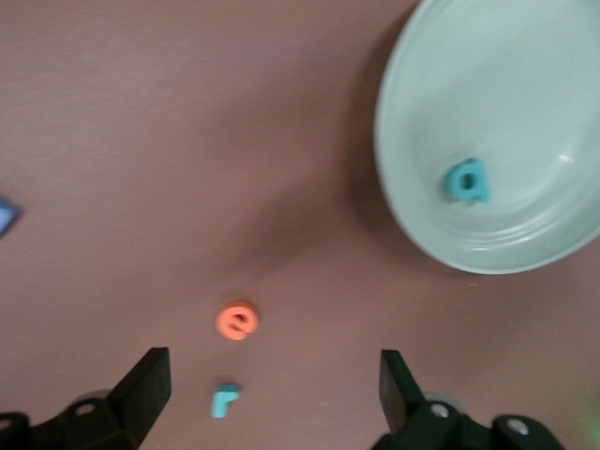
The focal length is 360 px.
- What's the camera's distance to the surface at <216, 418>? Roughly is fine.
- 0.29 meters
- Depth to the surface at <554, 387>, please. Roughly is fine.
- 0.34 meters
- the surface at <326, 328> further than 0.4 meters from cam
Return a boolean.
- False
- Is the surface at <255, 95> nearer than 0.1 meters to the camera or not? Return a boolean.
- False
